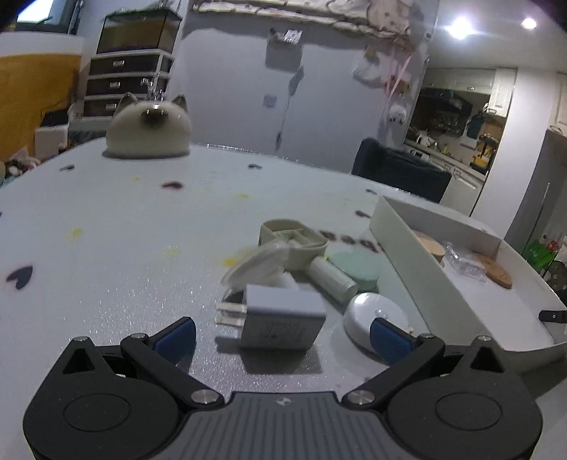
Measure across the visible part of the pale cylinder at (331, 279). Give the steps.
Real size ≈ 2.1 cm
Edges: (323, 290), (339, 270)
Size in pixels = sqrt((339 - 323)^2 + (290 - 270)^2) = 26 px
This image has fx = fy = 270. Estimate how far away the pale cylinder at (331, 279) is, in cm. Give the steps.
Distance from the camera = focal length * real size / size in pixels = 270 * 2.1 / 26 = 21.8 cm
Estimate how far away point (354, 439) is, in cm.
4.5
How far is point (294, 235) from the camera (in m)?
0.256
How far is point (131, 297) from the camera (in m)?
0.162
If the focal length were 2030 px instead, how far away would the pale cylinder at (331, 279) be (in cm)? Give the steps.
Distance from the camera = focal length * real size / size in pixels = 2030 * 2.1 / 26 = 164.0 cm
